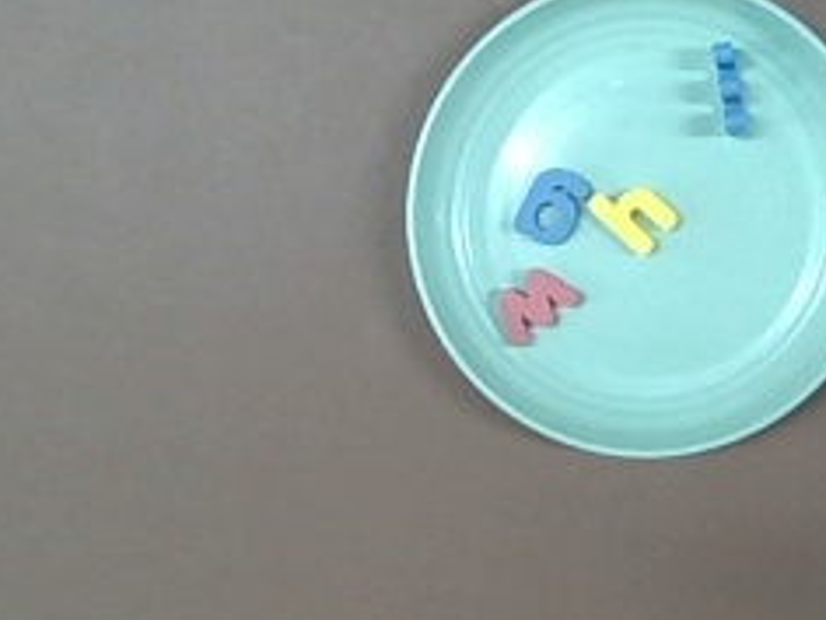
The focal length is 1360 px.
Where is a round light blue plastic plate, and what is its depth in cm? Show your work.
Pixel: (698, 338)
Opposite edges: (477, 387), (821, 42)
Size in pixels = sqrt((821 - 477)^2 + (387 - 42)^2) = 487 px
True size ≈ 20.0 cm
Distance = focal length * true size / size in pixels = 1360 * 20.0 / 487 = 55.9 cm
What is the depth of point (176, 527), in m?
0.615
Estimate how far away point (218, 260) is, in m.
0.595
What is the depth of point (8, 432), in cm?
61.1
